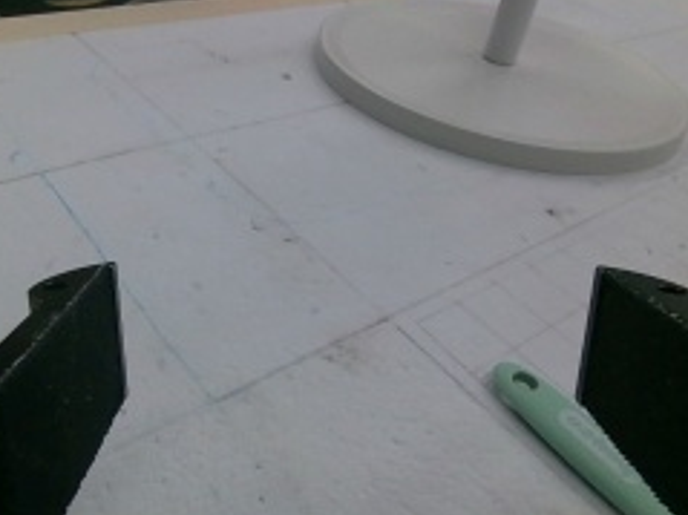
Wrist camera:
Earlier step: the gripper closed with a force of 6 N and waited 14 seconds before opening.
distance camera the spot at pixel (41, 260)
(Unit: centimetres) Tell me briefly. 19.4 cm, roughly.
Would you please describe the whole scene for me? The view looks across a pale, slightly marked surface with thin lines drawn on it. A round, light grey base with a post rising from it stands at the upper right, and part of a long item lies at the lower right. Two dark gripper fingers come in from the left and right edges.
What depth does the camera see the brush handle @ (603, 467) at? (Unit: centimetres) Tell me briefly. Approximately 16.2 cm.
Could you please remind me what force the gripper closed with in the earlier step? It was 6 N.
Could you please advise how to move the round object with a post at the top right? Please grip it firmly by the post and keep it upright so that it doesn't tip over.
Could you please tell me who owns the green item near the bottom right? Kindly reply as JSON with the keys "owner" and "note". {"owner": null, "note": "I'm sorry, but the photo can't show who owns it."}
